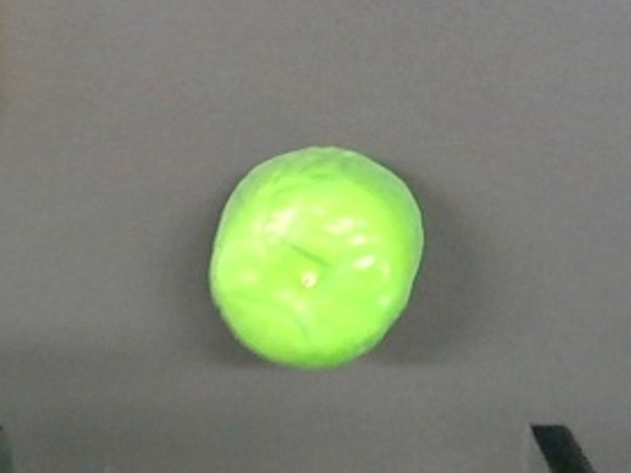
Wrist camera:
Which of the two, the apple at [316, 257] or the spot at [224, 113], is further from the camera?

spot at [224, 113]

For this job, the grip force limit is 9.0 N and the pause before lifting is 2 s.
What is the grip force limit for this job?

9.0 N

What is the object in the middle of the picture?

A round, shiny bright green object, like an apple

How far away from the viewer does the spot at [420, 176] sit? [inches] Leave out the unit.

13.3

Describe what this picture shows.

A shiny, bright green, roundish object that looks like an apple or vegetable sits on a plain grey surface, with dark gripper tips just visible at the bottom corners.

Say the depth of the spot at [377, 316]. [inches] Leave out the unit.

11.4

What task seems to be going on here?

Probably lining up to pick something up

